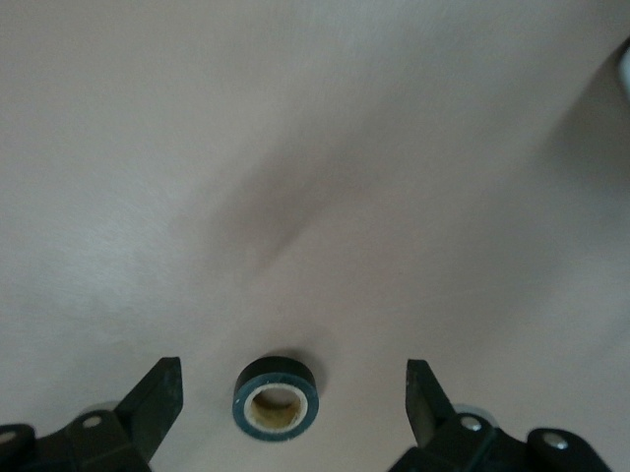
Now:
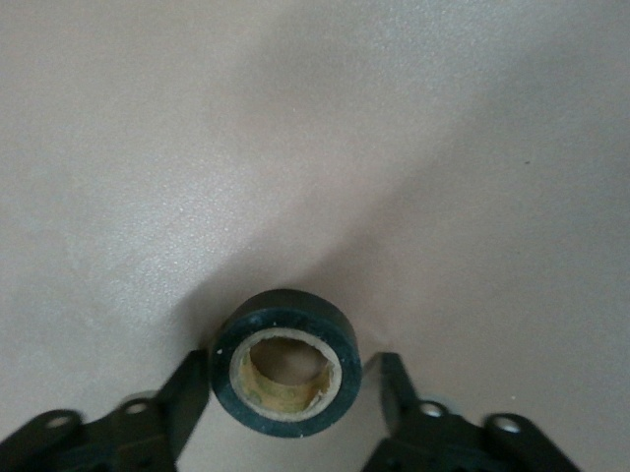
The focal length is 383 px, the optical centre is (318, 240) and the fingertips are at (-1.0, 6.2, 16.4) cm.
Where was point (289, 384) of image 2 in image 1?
[276, 409]
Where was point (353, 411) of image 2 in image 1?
[315, 422]
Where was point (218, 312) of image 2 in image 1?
[226, 375]
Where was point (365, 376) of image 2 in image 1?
[321, 403]
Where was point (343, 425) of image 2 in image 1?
[311, 430]
